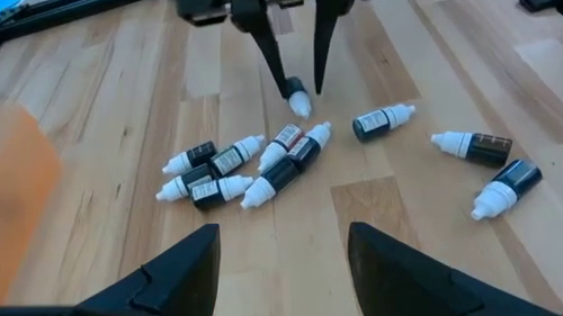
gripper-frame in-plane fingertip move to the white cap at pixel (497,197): right: 0.14 m / down: 0.03 m
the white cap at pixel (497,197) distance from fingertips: 0.17 m
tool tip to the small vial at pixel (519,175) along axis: 0.11 m
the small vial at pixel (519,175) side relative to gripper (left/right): right
